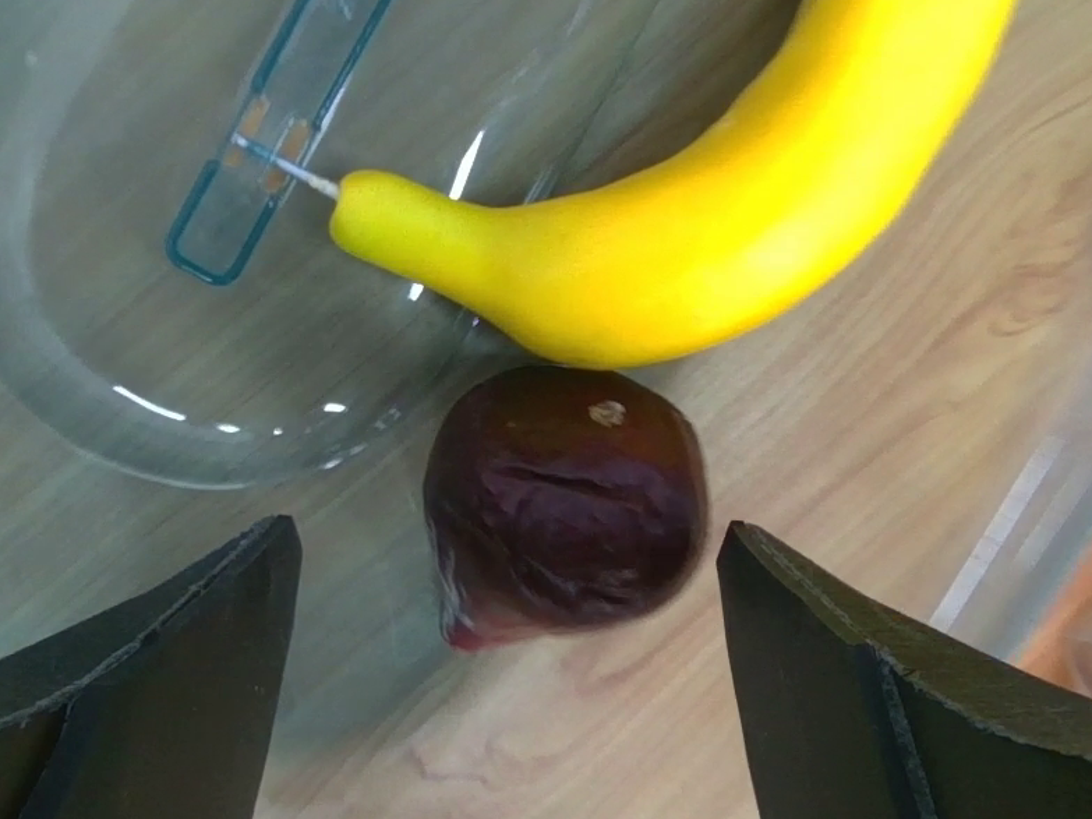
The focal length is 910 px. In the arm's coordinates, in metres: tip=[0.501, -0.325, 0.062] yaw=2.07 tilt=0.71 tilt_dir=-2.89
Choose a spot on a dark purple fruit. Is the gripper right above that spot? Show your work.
Dark purple fruit: at (566, 470)
Spot straight below the gripper: (510, 543)
Gap right in the image ≈ 0.009 m
Gap up in the image ≈ 0.012 m
Image right, in the arm's axes = (cos(yaw), sin(yaw)) = (cos(2.07), sin(2.07)) = (-0.479, 0.878)
Image up, in the arm's axes = (-sin(yaw), cos(yaw)) = (-0.878, -0.479)
Move = gap right × image right + gap up × image up = 0.009 × (-0.479, 0.878) + 0.012 × (-0.878, -0.479) = (-0.015, 0.002) m
Goal = tip + move = (0.501, -0.325) + (-0.015, 0.002) = (0.486, -0.323) m
Distance to move = √((-0.015)² + 0.002²) = 0.015 m
Lined up (within 0.02 m)? 0.015 < 0.02, so yes
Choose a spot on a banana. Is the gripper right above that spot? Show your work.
Banana: at (629, 271)
Spot straight below the gripper: (510, 543)
Gap right in the image ≈ 0.020 m
Gap up in the image ≈ 0.045 m
Image right, in the arm's axes = (cos(yaw), sin(yaw)) = (cos(2.07), sin(2.07)) = (-0.479, 0.878)
Image up, in the arm's axes = (-sin(yaw), cos(yaw)) = (-0.878, -0.479)
Move = gap right × image right + gap up × image up = 0.020 × (-0.479, 0.878) + 0.045 × (-0.878, -0.479) = (-0.049, -0.004) m
Goal = tip + move = (0.501, -0.325) + (-0.049, -0.004) = (0.452, -0.329) m
Distance to move = √((-0.049)² + (-0.004)²) = 0.049 m
Lined up (within 0.02 m)? 0.049 ≥ 0.02, so no
